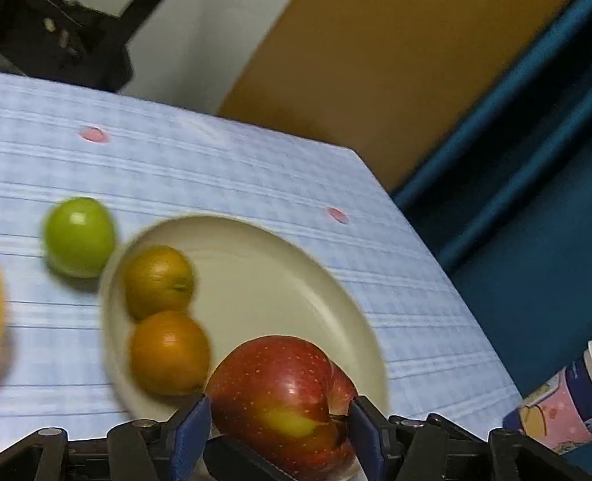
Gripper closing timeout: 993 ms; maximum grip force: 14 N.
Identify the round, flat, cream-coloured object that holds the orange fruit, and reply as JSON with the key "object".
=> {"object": "plate"}
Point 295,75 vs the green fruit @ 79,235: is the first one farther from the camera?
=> yes
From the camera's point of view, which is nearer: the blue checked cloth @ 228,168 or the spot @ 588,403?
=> the spot @ 588,403
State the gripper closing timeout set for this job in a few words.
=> 993 ms
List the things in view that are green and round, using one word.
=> Fruit
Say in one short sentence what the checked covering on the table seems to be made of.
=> It seems to be made of woven fabric.
